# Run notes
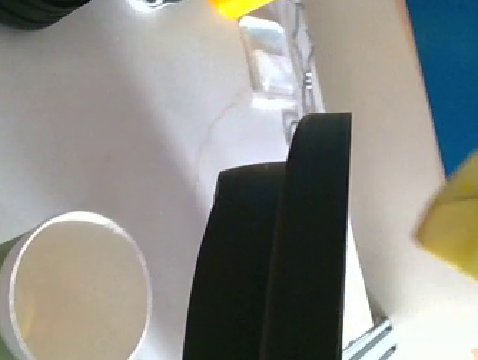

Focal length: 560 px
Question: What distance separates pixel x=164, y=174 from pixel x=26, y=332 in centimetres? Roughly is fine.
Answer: 20cm.

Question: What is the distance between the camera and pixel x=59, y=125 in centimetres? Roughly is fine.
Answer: 43cm.

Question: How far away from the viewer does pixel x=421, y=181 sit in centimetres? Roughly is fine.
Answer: 79cm.

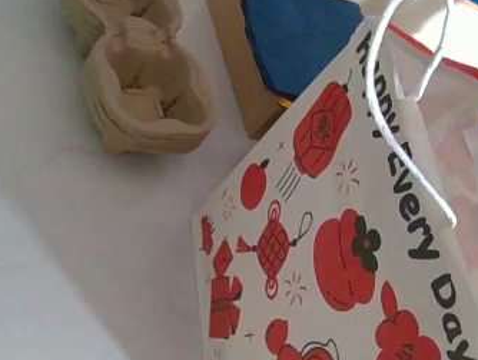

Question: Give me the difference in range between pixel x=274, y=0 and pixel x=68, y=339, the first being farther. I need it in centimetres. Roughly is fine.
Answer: 25cm.

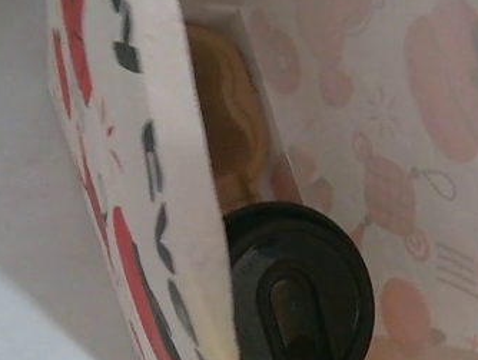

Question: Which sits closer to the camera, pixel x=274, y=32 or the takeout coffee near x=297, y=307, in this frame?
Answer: The takeout coffee near x=297, y=307.

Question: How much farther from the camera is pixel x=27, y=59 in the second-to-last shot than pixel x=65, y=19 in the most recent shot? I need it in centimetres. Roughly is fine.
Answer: 32cm.

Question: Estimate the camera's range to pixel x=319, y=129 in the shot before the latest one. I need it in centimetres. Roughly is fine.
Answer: 35cm.

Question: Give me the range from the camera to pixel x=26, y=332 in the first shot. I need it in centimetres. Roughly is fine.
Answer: 35cm.

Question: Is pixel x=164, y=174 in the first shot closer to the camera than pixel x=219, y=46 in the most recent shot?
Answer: Nope.

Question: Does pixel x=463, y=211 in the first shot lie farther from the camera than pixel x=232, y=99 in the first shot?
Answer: Nope.

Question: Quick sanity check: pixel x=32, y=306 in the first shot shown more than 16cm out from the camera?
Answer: Yep.

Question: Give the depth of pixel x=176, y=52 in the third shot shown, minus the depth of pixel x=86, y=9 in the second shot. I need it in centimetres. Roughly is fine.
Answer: -39cm.

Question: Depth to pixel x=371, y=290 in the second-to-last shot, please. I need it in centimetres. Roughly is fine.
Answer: 29cm.

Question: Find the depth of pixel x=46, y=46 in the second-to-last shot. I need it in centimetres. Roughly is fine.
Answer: 52cm.

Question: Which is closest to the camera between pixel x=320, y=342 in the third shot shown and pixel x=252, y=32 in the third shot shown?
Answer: Pixel x=320, y=342 in the third shot shown.

